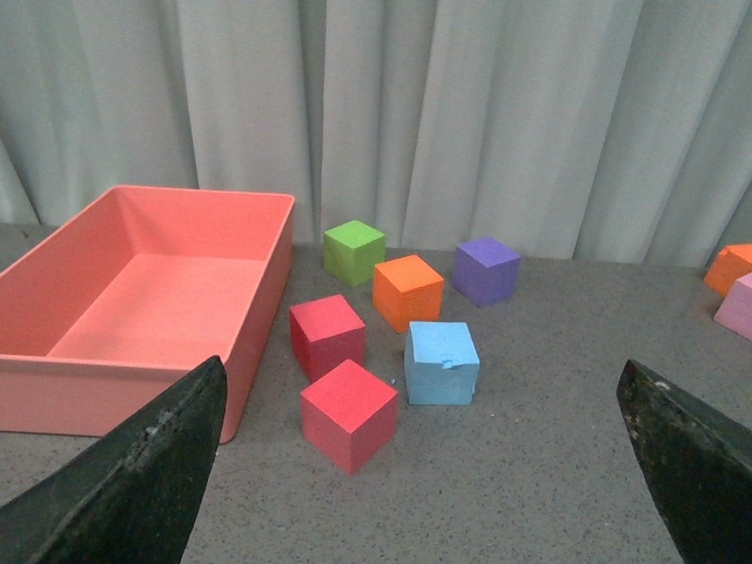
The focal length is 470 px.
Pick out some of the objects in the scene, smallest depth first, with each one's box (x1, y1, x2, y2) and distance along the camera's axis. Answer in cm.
- pink cube: [301, 360, 398, 475]; 37.1 cm
- light blue cube: [404, 321, 479, 405]; 43.3 cm
- pink cube: [289, 295, 365, 383]; 45.4 cm
- orange cube: [372, 255, 444, 333]; 52.2 cm
- purple cube: [452, 237, 522, 307]; 58.0 cm
- pink cube: [714, 273, 752, 340]; 59.1 cm
- green cube: [323, 220, 385, 287]; 59.8 cm
- pink plastic bin: [0, 186, 294, 443]; 60.3 cm
- gray curtain: [0, 0, 752, 267]; 63.7 cm
- orange cube: [704, 243, 752, 297]; 64.2 cm

